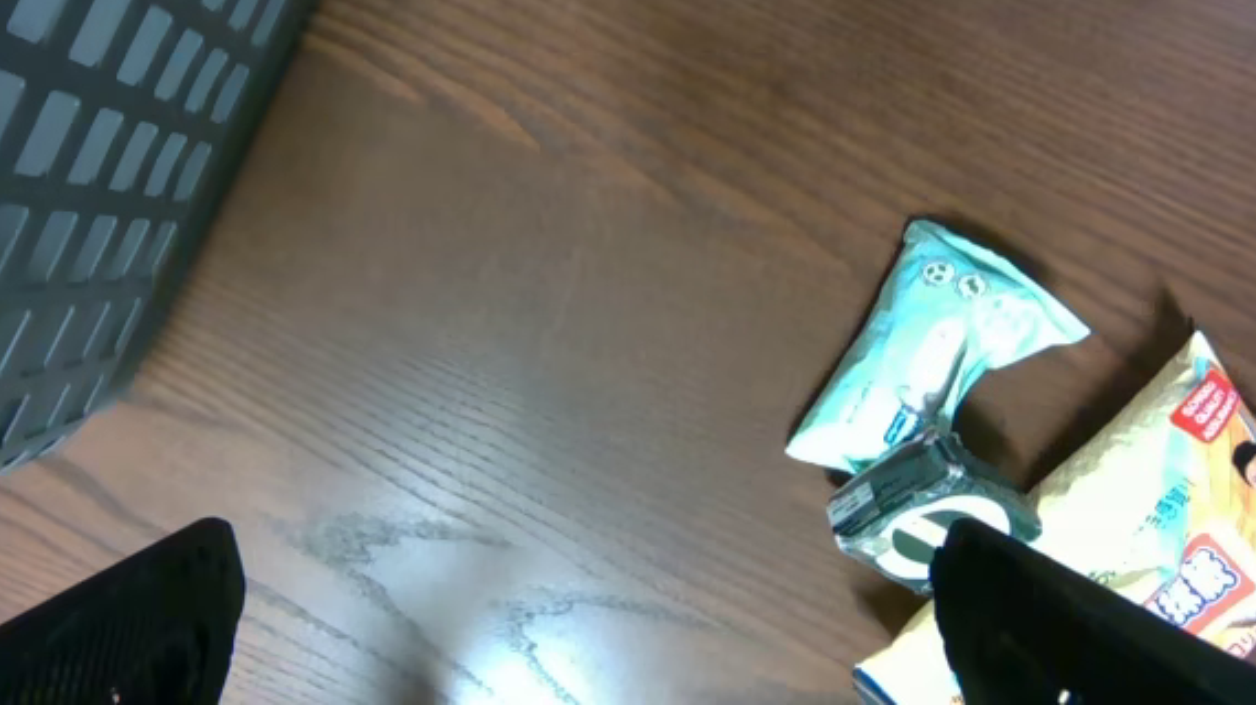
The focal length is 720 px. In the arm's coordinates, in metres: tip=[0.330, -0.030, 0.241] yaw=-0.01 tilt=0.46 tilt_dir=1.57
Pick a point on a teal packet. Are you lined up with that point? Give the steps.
Teal packet: pixel (964, 318)
Going straight down, the gripper lands at: (577, 384)
Gap right in the image ≈ 0.168 m
Gap up in the image ≈ 0.034 m
Image right, in the arm's axes = (cos(yaw), sin(yaw)) = (cos(-0.01), sin(-0.01)) = (1.000, -0.010)
Image up, in the arm's axes = (-sin(yaw), cos(yaw)) = (0.010, 1.000)
Move = gap right * image right + gap up * image up = 0.168 * (1.000, -0.010) + 0.034 * (0.010, 1.000) = (0.168, 0.032) m
Target = tip + move = (0.330, -0.030) + (0.168, 0.032) = (0.498, 0.002) m
Distance to move = sqrt(0.168^2 + 0.032^2) = 0.171 m
Lined up (within 0.02 m)? 0.171 >= 0.02, so no
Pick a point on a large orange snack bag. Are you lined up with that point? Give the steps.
Large orange snack bag: pixel (1155, 505)
Going straight down, the gripper lands at: (577, 384)
Gap right in the image ≈ 0.237 m
Gap up in the image ≈ -0.042 m
Image right, in the arm's axes = (cos(yaw), sin(yaw)) = (cos(-0.01), sin(-0.01)) = (1.000, -0.010)
Image up, in the arm's axes = (-sin(yaw), cos(yaw)) = (0.010, 1.000)
Move = gap right * image right + gap up * image up = 0.237 * (1.000, -0.010) + (-0.042) * (0.010, 1.000) = (0.237, -0.044) m
Target = tip + move = (0.330, -0.030) + (0.237, -0.044) = (0.567, -0.074) m
Distance to move = sqrt(0.237^2 + (-0.044)^2) = 0.241 m
Lined up (within 0.02 m)? 0.241 >= 0.02, so no
